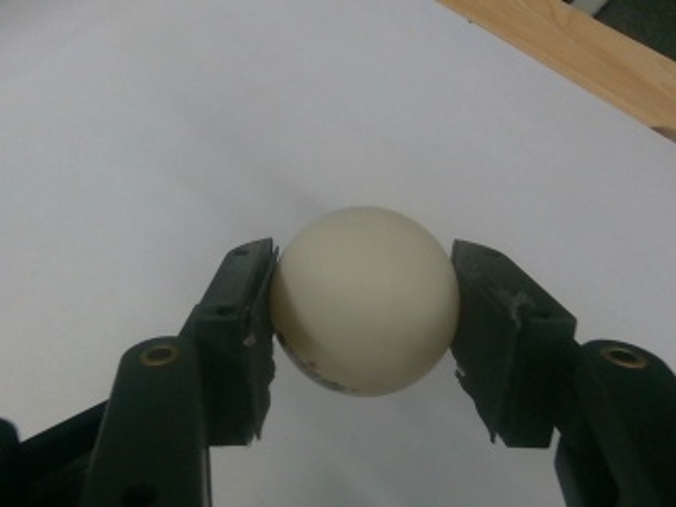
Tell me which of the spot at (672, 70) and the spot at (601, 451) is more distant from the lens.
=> the spot at (672, 70)
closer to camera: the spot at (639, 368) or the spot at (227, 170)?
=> the spot at (639, 368)
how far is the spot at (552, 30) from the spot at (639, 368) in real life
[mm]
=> about 336 millimeters
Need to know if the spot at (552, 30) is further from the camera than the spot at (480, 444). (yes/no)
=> yes
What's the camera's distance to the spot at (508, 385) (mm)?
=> about 77 millimeters
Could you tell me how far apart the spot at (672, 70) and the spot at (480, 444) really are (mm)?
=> about 309 millimeters
